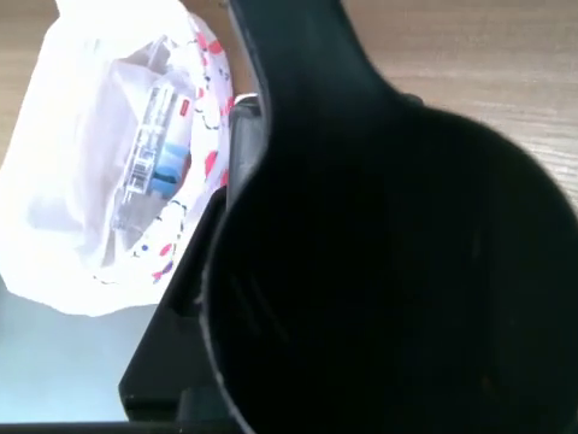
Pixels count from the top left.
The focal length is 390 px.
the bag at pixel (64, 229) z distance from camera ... 42.4 cm
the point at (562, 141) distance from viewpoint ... 29.6 cm
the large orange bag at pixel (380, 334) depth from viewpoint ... large orange bag not found
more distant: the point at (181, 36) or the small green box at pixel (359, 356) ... not in frame
